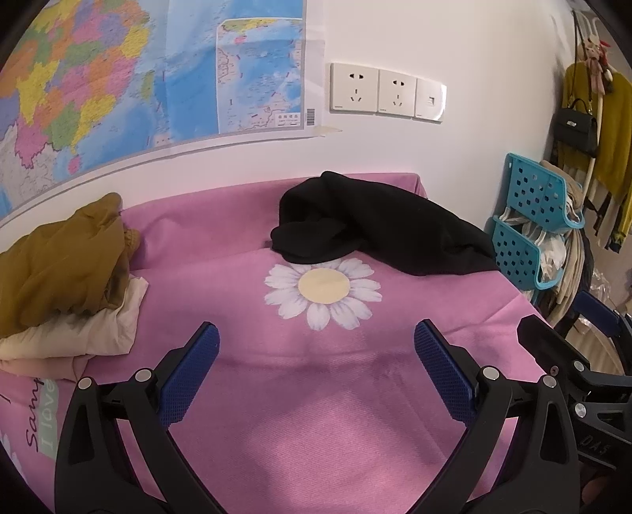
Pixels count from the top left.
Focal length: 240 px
<question>Is the spot at x=259, y=123 located more distant from the camera compared to the spot at x=235, y=331? Yes or no?</question>
<answer>Yes</answer>
<question>Checking: how far is the spot at x=162, y=121 from the spot at x=258, y=117, in cm?</question>
<answer>16.3</answer>
<question>Depth of the spot at x=388, y=122 from the viewer, in cm?</question>
<answer>42.3</answer>
<question>For the log: distance between the spot at x=433, y=295 and the spot at x=182, y=203, in cm?</question>
<answer>41.9</answer>
<question>Say which is nearer to the lens: the spot at x=433, y=295 or the spot at x=258, y=117.</question>
<answer>spot at x=433, y=295</answer>
<question>What's the distance between the spot at x=259, y=123 and the spot at x=235, y=331, in cm?</question>
<answer>32.0</answer>
<question>What's the depth to the spot at x=162, y=121, in cm?</question>
<answer>28.3</answer>
<question>How far back from the lens is the spot at x=182, y=203, in cm?</question>
<answer>37.0</answer>
